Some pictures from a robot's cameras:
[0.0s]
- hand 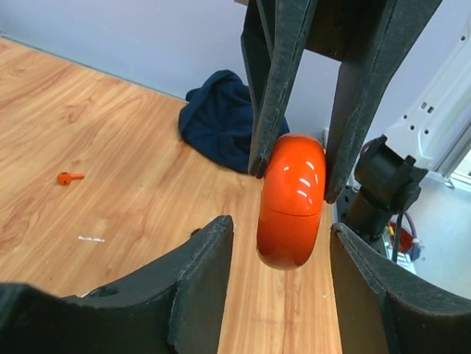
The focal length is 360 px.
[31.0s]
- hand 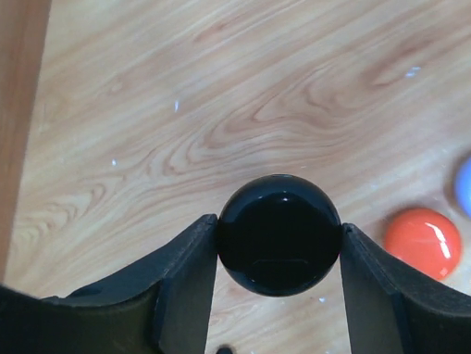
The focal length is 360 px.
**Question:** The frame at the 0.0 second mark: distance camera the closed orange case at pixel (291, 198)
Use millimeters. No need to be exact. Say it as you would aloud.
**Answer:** one hundred eight millimetres

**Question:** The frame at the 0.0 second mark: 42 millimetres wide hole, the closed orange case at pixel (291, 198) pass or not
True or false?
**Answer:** true

